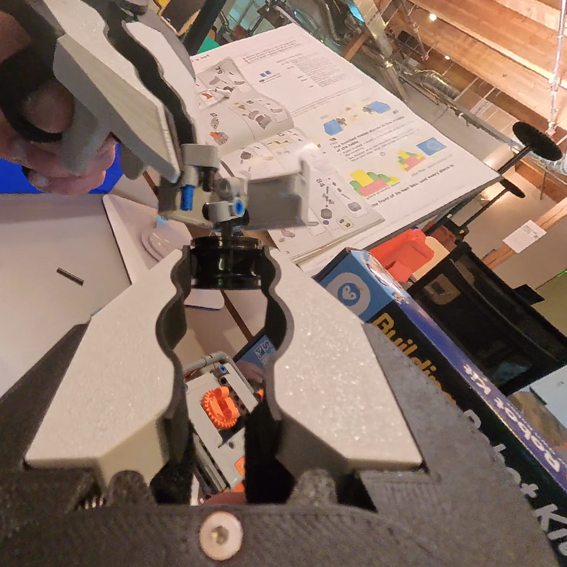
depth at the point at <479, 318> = 1261 millimeters
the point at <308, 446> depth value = 69 millimeters
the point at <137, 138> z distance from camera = 124 millimeters
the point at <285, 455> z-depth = 76 millimeters
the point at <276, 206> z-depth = 146 millimeters
